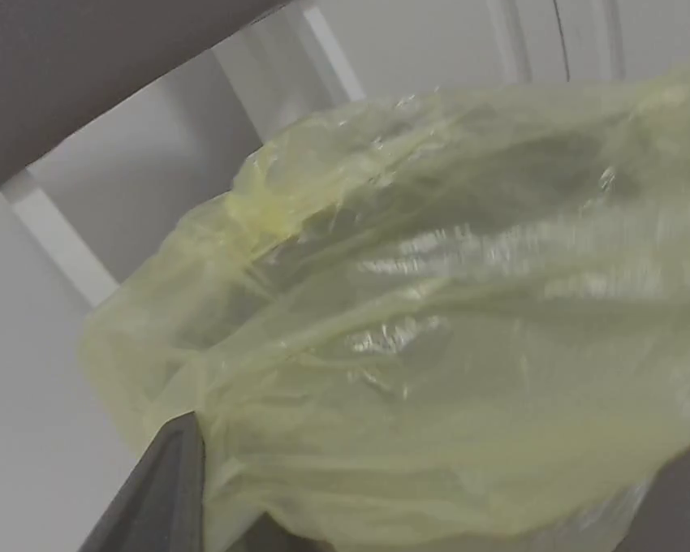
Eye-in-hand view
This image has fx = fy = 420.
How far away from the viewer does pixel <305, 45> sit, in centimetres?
41.2

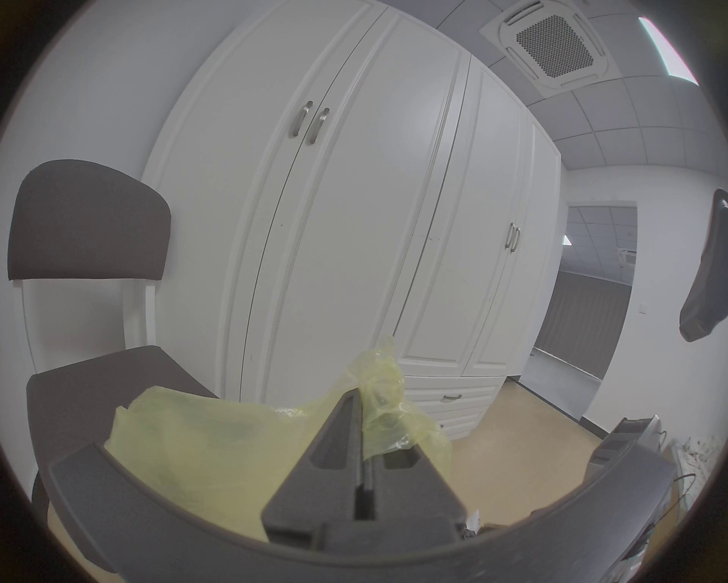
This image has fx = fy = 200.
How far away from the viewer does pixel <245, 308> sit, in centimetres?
43.5

